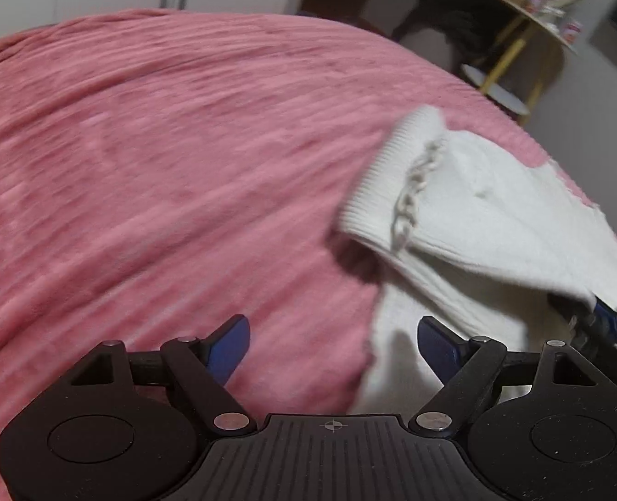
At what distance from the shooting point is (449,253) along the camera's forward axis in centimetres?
16.8

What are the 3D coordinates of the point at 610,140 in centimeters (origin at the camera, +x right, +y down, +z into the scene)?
(148.3, -54.3, 115.7)

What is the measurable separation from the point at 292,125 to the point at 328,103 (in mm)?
54

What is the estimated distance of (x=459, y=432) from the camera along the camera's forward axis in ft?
0.19

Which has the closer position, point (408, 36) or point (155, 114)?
point (155, 114)

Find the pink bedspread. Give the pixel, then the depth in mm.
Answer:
[155, 155], 188 mm

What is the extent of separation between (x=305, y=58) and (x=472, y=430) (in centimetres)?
34.4

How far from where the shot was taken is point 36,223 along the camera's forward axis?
0.461 ft

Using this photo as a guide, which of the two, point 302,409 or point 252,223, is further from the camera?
point 252,223

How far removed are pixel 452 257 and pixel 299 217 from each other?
0.09m

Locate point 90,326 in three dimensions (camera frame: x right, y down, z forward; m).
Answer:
(-0.095, 0.033, 0.127)

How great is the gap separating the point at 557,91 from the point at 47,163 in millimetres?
1981

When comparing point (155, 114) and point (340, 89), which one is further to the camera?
point (340, 89)

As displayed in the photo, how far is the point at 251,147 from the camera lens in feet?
0.70

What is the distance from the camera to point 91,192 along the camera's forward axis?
0.16m

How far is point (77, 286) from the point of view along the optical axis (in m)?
0.13

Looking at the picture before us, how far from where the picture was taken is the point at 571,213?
1.009 ft

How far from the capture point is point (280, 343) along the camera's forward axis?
0.15 m
